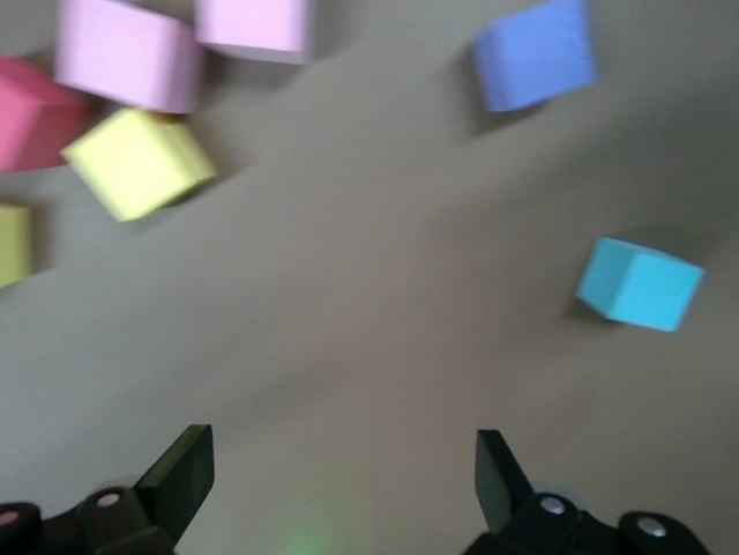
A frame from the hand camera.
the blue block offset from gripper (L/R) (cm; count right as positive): 23
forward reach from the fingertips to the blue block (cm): 21
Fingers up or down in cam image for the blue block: up
